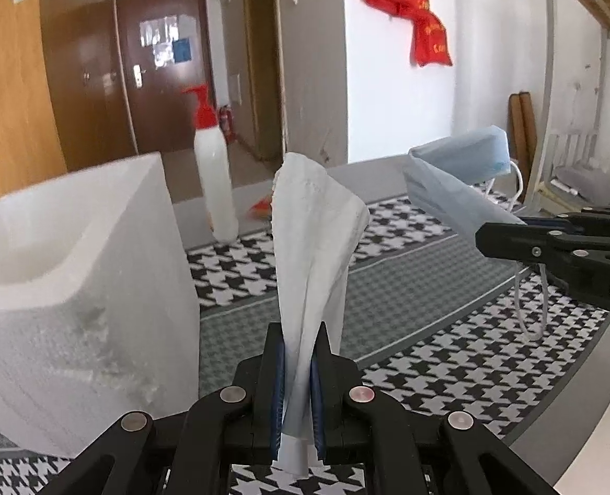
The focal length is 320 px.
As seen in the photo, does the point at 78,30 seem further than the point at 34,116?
Yes

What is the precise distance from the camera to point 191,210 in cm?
49.7

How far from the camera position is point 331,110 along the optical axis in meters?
1.504

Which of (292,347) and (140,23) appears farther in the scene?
(140,23)

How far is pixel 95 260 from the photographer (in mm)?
106

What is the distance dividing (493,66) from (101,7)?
3061mm

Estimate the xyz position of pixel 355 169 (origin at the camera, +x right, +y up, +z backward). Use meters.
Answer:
(0.097, 0.150, -0.606)

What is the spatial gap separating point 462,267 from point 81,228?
397 millimetres

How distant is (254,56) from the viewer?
2.351m

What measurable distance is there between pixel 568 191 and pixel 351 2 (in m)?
1.302

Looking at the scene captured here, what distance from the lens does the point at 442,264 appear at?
0.353 metres

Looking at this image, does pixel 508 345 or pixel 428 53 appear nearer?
pixel 508 345

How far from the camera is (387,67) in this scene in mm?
1315

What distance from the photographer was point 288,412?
106mm

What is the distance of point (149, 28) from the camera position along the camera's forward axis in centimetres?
263.8

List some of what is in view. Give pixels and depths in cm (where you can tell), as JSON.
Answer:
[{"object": "white paper tissue", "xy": [311, 251], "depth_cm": 12.7}, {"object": "open white foam box", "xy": [52, 303], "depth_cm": 8.6}, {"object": "red packet", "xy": [261, 207], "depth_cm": 45.0}, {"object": "mask", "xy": [455, 178]}]

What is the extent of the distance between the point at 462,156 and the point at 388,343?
0.543ft

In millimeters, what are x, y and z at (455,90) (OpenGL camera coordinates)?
(860, 892, -1536)
